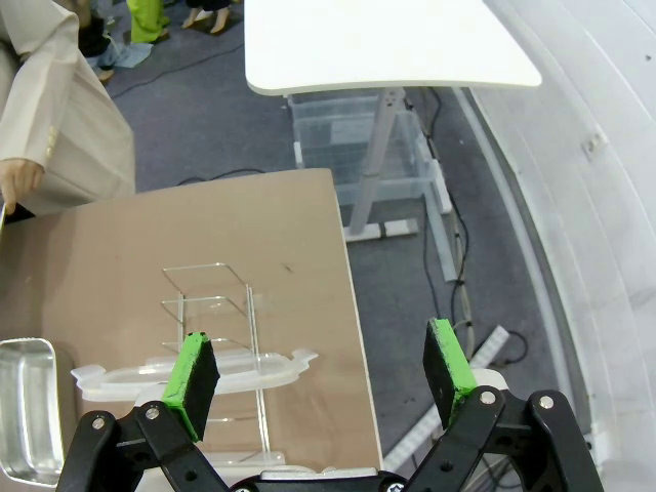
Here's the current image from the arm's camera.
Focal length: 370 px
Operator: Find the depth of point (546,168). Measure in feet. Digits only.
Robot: 5.0
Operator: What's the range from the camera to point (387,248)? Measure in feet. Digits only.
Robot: 5.5
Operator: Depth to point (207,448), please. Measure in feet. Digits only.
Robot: 1.2
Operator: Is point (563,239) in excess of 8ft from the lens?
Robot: No.
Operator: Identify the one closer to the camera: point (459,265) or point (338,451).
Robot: point (338,451)
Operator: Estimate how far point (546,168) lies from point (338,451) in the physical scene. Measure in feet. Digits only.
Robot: 5.4
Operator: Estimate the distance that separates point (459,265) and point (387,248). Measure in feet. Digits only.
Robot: 1.2
